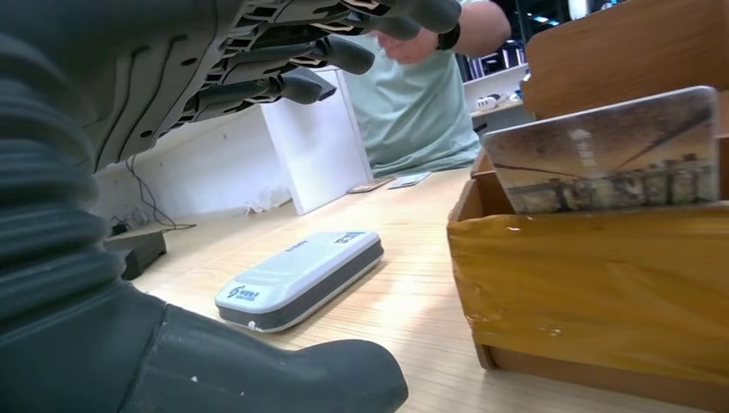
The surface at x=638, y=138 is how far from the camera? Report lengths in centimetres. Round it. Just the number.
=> 9
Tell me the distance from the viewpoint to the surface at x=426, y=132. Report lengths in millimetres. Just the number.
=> 887
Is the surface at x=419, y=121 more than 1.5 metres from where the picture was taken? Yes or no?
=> No
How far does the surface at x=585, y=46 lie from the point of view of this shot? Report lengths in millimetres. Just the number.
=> 214
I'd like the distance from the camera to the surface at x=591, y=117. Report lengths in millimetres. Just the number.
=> 93
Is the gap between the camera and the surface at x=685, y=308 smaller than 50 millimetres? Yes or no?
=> No
